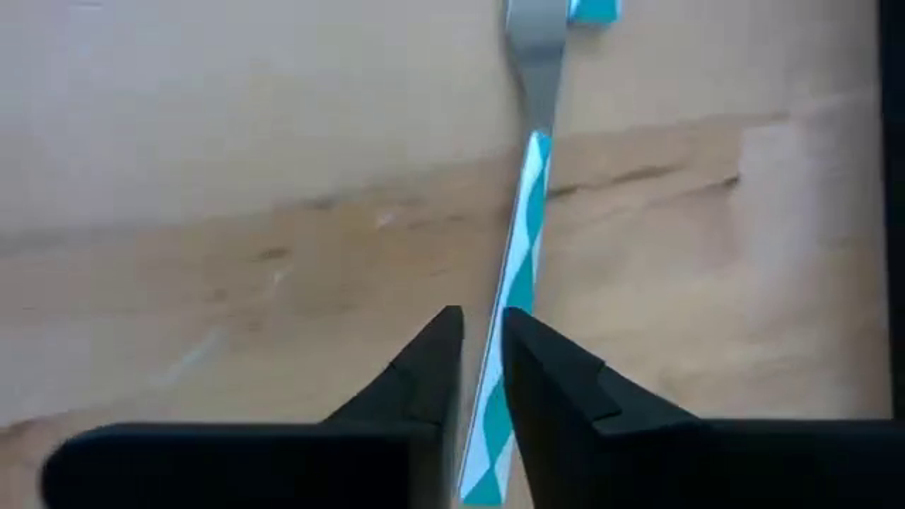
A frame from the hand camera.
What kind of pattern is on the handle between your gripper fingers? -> It has a repeating pattern of diamond-like shapes in teal and a pale, whitish colour.
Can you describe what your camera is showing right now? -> I'm looking down at a light wooden surface with darker grain and knots. A metal utensil with a teal and white handle lies on it, with the lower part of the handle between my two black gripper fingers and its far end cut off by the top of the view. Part of another teal item shows at the top edge, and there is a dark strip along the right side.
Operator check: the point at <535, 85> left or right of TCP? -> right
